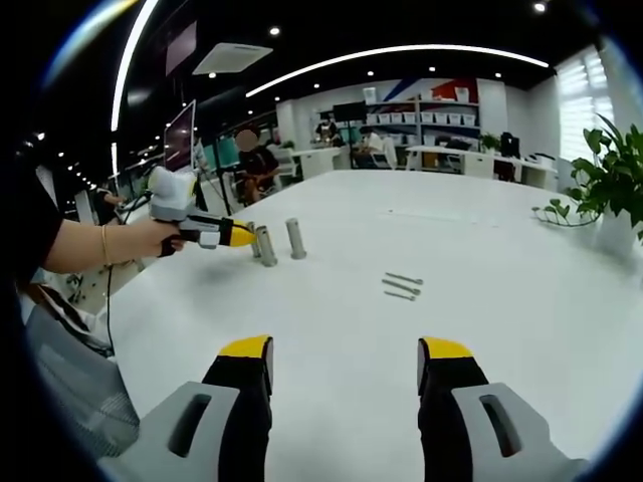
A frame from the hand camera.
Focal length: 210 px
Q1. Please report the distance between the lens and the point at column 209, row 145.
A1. 1.51 m

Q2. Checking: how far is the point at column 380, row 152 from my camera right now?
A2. 4.18 m

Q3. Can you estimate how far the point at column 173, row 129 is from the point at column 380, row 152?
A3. 4.25 m

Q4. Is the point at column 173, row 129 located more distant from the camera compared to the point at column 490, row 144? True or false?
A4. false

